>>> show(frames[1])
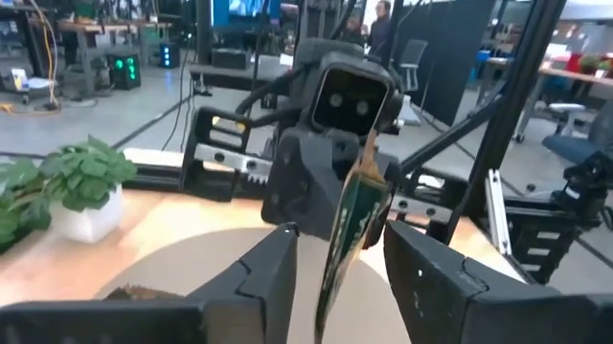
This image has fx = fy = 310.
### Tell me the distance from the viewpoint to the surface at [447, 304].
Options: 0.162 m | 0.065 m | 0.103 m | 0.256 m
0.065 m

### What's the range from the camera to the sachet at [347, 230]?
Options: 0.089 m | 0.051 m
0.089 m

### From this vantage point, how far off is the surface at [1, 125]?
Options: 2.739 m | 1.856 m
2.739 m

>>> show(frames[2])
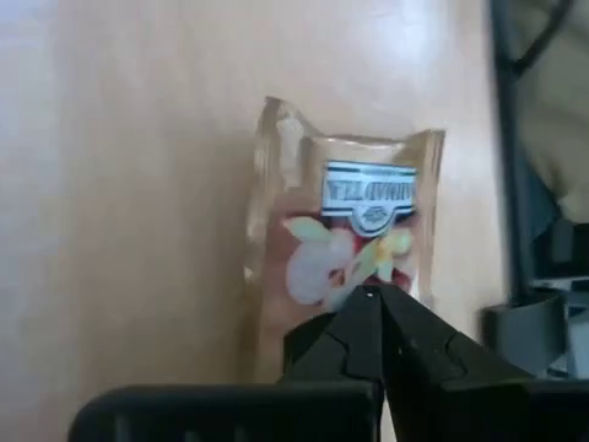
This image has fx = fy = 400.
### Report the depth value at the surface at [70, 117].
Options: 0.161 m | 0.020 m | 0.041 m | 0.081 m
0.081 m

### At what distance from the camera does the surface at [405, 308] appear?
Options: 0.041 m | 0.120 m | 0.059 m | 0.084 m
0.084 m

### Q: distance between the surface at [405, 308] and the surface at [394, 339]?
0.007 m

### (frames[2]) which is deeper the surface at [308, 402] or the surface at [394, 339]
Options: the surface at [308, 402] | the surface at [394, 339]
the surface at [394, 339]

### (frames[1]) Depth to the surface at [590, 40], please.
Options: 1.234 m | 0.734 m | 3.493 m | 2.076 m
3.493 m

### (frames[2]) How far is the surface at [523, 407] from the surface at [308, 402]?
0.020 m

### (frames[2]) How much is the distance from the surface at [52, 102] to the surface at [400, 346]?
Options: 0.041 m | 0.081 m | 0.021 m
0.081 m

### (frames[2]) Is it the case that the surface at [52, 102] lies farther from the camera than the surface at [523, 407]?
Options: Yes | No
Yes

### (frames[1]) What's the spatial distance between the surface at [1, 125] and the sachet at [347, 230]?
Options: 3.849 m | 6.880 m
3.849 m

